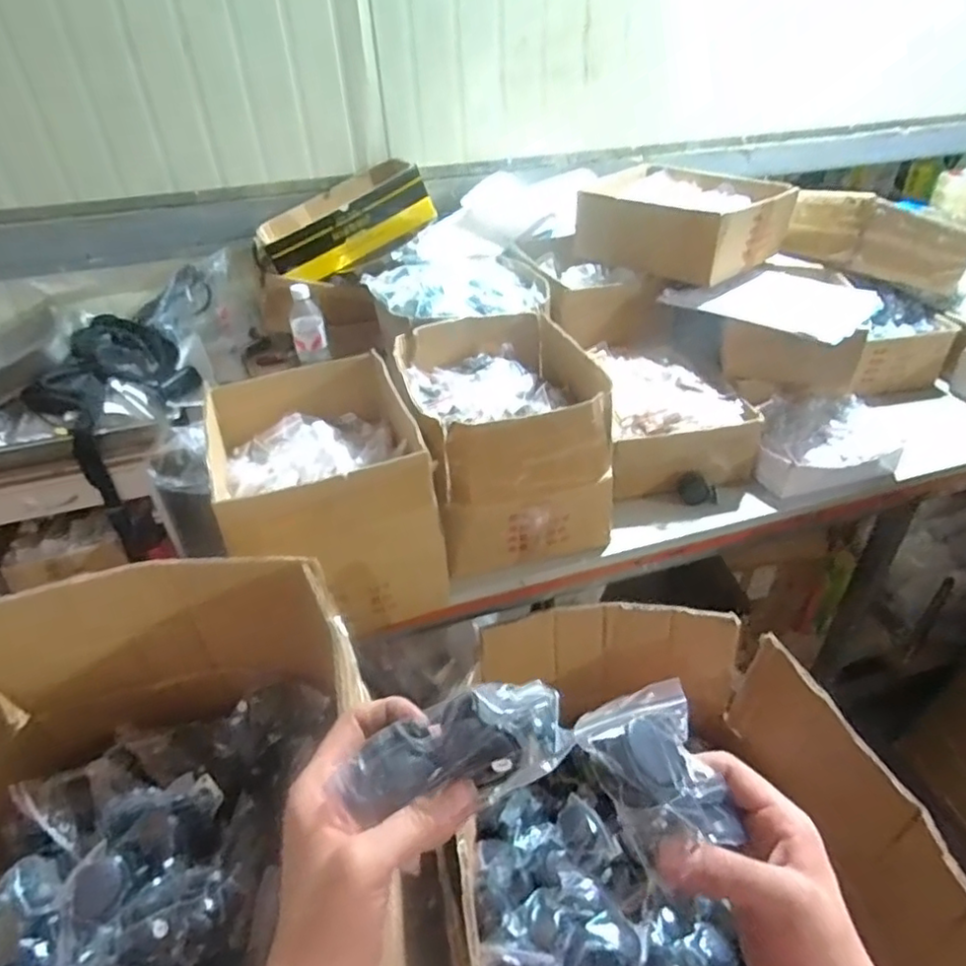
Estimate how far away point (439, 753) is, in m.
0.305
